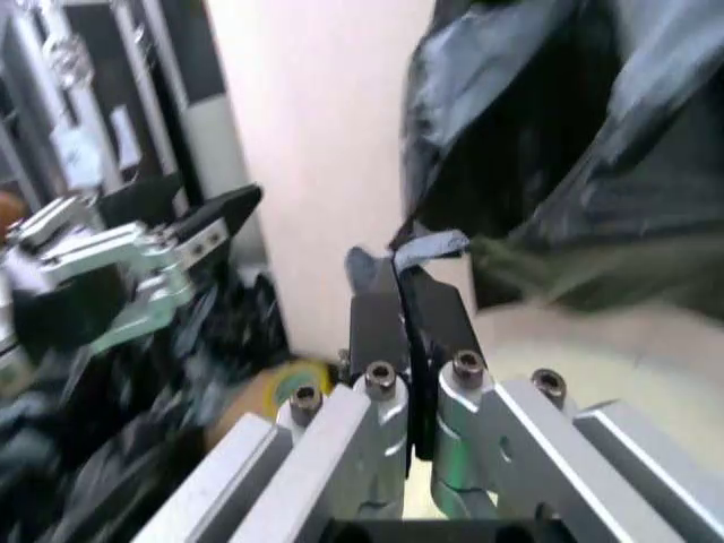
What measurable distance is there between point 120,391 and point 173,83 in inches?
27.40

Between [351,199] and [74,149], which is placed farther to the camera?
[74,149]

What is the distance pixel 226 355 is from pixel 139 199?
0.719 meters

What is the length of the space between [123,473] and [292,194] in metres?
0.432

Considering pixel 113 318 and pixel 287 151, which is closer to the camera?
pixel 113 318

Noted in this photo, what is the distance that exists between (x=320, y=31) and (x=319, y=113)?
93 millimetres

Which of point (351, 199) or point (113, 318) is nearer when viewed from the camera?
point (113, 318)

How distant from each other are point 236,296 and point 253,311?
142 mm

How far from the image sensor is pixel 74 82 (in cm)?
86.7

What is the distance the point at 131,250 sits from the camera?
0.571ft

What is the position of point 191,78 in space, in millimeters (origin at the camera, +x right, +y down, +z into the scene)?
(-484, -427, 1080)

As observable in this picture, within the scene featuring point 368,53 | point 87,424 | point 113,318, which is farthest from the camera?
point 87,424

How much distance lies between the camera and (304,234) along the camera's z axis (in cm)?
71.9

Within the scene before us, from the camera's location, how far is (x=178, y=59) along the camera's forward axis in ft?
3.543

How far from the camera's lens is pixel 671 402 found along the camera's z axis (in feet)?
1.481

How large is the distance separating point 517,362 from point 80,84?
41.49 inches

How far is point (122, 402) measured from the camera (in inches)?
28.42

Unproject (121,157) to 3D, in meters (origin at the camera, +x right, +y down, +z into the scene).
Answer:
(-0.613, -0.224, 0.958)

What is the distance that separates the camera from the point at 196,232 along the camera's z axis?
1.044 feet

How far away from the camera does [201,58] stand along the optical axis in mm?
1045

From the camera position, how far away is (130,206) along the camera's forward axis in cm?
26.8

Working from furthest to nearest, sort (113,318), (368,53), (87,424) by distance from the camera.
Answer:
1. (87,424)
2. (368,53)
3. (113,318)

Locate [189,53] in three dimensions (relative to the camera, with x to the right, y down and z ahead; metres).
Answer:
(-0.482, -0.473, 1.060)
